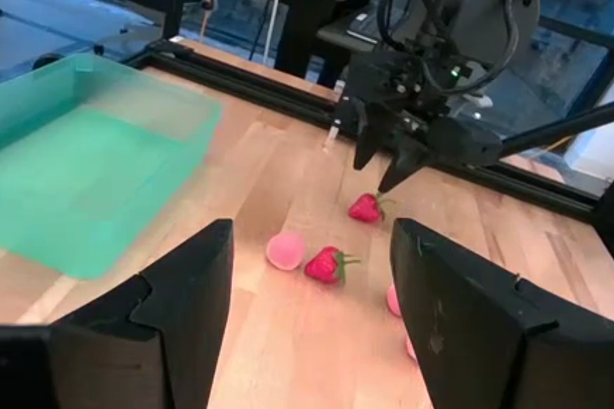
Which way, right or left, would I slide the gripper in a photo edit to move it away from the strawberry at column 366, row 207?
Answer: left
Where should a robot be, left or right of the tray at column 45, row 159, to pull it away from the side edge of the picture it's nearest?
Answer: right
Would the centre of the photo get closer to the tray at column 45, row 159 if the tray at column 45, row 159 were nudged slightly rightward?
Answer: yes
